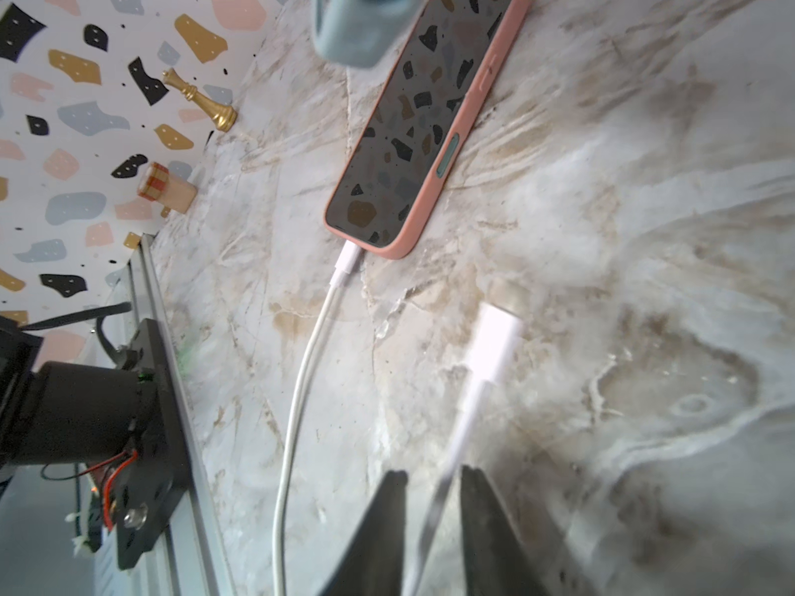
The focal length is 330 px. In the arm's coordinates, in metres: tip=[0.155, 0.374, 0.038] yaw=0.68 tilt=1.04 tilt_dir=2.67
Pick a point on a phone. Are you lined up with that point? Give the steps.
Phone: pixel (437, 88)
Going straight down, the gripper lands at: (471, 484)
Error right in the picture ≈ -0.004 m
Error up in the picture ≈ 0.168 m
Picture right, in the arm's axes = (cos(yaw), sin(yaw)) = (cos(0.68), sin(0.68)) = (0.778, 0.629)
Picture up, in the arm's axes = (-sin(yaw), cos(yaw)) = (-0.629, 0.778)
Move = error right × picture right + error up × picture up = -0.004 × (0.778, 0.629) + 0.168 × (-0.629, 0.778) = (-0.109, 0.128) m
New position = tip + move = (0.155, 0.374) + (-0.109, 0.128) = (0.046, 0.502) m
Distance to move = √((-0.109)² + 0.128²) = 0.168 m
Lined up (within 0.02 m)? 0.168 ≥ 0.02, so no
